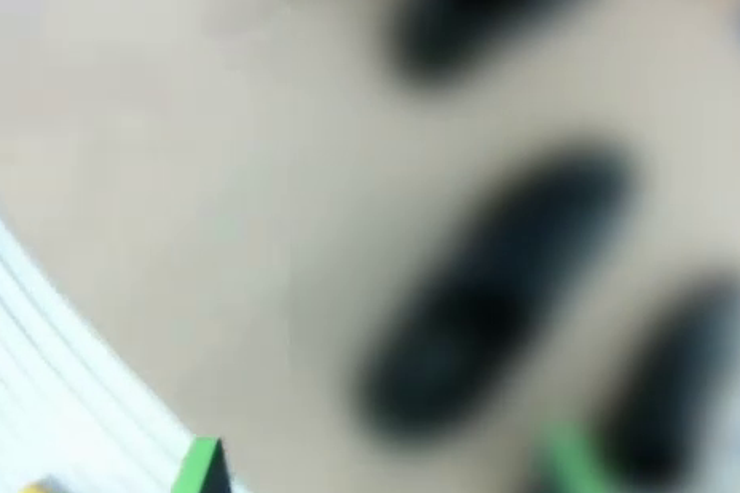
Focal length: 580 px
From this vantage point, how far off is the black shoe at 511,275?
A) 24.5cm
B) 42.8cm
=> B
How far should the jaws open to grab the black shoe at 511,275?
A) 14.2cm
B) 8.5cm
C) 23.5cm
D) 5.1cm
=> B
